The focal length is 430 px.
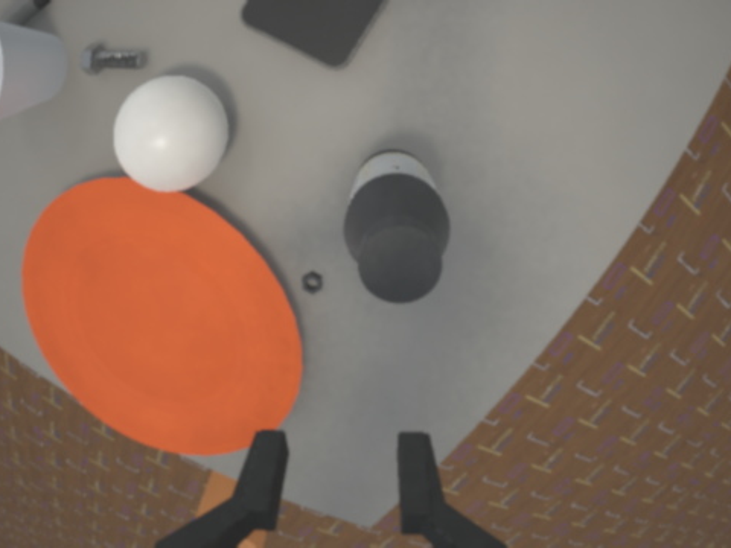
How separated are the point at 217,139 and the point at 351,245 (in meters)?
0.100

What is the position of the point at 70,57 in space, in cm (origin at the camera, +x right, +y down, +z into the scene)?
(-20.7, -15.2, 22.9)

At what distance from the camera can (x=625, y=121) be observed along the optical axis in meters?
0.237

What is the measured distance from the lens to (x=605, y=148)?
24.6 cm

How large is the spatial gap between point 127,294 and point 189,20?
204 millimetres

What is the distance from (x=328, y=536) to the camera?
5.049 ft

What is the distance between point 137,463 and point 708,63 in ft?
6.128

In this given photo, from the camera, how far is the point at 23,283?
28.6 cm

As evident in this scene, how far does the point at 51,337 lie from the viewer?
0.312m

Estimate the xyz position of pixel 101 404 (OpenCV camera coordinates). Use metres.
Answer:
(-0.246, 0.121, 0.341)

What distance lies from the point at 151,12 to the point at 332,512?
467 mm

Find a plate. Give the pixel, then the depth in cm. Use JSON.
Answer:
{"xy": [160, 317], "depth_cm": 30.8}

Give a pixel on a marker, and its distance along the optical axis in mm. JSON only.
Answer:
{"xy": [26, 12], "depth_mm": 202}

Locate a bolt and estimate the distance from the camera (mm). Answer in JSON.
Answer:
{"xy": [110, 60], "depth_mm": 219}

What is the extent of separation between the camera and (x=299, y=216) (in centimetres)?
27.5

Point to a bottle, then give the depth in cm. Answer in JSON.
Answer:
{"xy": [398, 238], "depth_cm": 14.8}

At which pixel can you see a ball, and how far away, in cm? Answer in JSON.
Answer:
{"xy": [171, 133], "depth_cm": 19.3}

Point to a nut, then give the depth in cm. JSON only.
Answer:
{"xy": [314, 277], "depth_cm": 28.6}

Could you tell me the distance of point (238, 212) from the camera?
27.5 cm

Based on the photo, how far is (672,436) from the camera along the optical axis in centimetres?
127.6
